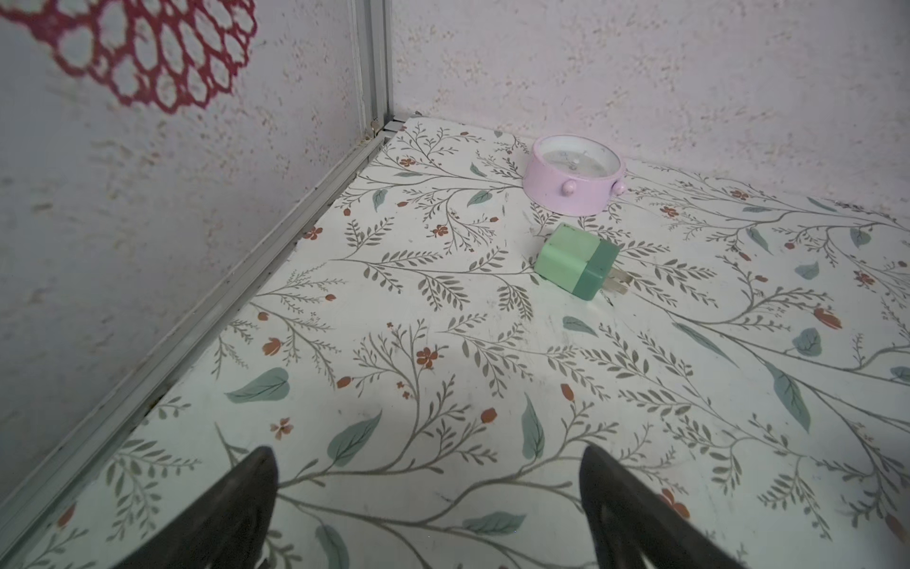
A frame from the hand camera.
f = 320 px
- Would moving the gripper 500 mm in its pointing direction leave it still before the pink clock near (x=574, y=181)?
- No.
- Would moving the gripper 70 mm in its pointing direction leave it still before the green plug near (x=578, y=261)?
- Yes.
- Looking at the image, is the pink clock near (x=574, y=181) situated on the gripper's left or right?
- Going by the photo, right.
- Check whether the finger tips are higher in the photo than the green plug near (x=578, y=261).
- No.
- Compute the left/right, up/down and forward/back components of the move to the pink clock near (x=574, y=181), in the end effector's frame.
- The hand-frame displacement from the fingertips to the pink clock near (x=574, y=181) is 119 mm to the right, 37 mm up and 212 mm forward.
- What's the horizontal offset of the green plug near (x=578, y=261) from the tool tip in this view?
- Roughly 98 mm to the right for the green plug near (x=578, y=261).
